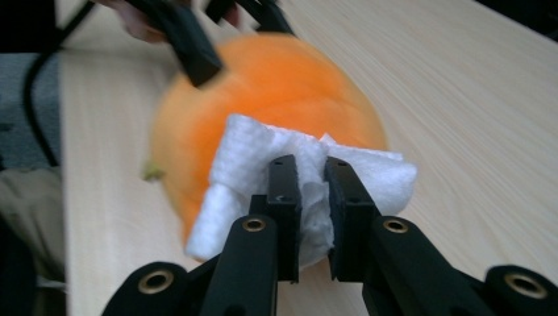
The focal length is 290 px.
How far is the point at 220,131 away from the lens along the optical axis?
13.8 cm

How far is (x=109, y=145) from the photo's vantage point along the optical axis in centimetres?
21.6

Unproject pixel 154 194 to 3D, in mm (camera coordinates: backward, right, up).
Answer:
(-193, -84, -24)

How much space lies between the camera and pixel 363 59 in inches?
12.86

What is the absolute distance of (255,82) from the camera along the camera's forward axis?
14.5 centimetres

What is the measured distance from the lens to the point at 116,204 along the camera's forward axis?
185mm

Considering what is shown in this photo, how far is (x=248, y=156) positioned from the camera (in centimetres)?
9.4

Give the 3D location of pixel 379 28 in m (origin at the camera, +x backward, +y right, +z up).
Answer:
(-0.382, 0.135, 0.174)

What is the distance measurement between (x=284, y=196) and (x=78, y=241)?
0.516 feet

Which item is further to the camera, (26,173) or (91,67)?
(26,173)

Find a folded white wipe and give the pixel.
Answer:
(263, 171)

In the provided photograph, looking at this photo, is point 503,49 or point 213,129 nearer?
point 213,129

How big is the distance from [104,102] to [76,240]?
0.421 ft

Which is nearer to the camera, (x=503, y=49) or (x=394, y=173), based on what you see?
(x=394, y=173)

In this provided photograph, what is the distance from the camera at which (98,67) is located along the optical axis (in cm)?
27.5

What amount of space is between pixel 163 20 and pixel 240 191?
106 millimetres

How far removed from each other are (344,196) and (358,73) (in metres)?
0.26

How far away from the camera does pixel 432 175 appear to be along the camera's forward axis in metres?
0.23
